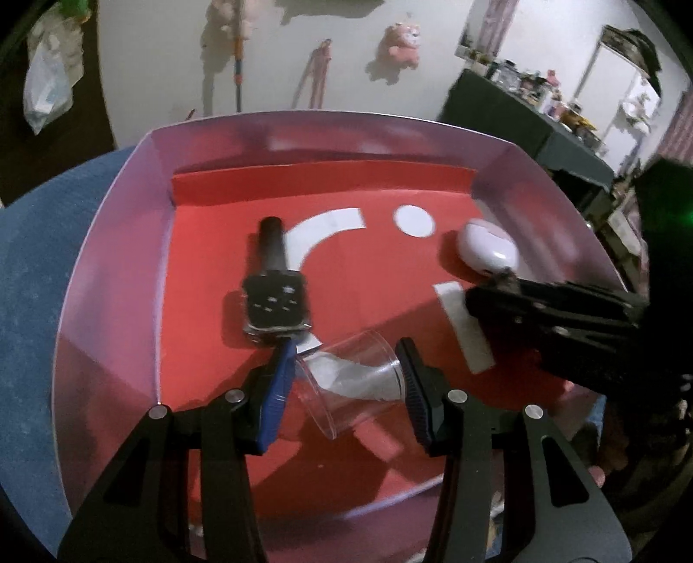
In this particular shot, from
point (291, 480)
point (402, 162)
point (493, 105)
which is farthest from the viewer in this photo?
point (493, 105)

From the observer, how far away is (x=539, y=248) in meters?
0.204

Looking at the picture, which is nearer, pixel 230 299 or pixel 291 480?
pixel 291 480

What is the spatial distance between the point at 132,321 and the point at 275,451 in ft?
0.300

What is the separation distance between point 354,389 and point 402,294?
0.086 metres

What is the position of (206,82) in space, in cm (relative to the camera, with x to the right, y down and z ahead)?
(-61.4, -86.9, 84.2)

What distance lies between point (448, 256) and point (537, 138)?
3.654 ft

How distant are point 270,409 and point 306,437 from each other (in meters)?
0.047

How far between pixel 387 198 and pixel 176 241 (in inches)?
6.39

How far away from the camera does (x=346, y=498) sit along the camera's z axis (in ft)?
0.302

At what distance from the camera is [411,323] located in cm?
15.4

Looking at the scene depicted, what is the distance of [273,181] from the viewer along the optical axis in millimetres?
173

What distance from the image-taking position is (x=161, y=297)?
13.0cm

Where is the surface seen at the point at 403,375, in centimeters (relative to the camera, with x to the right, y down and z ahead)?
(2.4, 4.0, 10.2)

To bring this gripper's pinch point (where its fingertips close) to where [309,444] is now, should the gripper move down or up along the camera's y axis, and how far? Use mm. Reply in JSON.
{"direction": "down", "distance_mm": 43}

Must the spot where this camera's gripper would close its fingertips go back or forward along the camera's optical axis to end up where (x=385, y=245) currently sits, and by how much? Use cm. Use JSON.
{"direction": "forward", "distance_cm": 5.4}

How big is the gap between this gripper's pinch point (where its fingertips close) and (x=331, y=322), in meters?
0.019

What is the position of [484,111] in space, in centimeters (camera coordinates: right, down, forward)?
(71.2, -84.2, 103.0)

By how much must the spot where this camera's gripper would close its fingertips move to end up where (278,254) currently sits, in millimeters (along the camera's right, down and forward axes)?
(-35, -46, 9)

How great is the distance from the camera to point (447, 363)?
0.468 ft

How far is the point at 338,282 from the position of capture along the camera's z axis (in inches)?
6.33

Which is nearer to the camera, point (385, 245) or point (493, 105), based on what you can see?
point (385, 245)

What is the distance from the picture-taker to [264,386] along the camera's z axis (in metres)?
0.080

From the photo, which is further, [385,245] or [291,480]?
[385,245]

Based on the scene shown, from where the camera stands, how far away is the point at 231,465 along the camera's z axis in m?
0.047

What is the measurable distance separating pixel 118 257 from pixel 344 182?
0.522 feet

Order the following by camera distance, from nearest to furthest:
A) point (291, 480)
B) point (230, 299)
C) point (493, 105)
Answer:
point (291, 480), point (230, 299), point (493, 105)
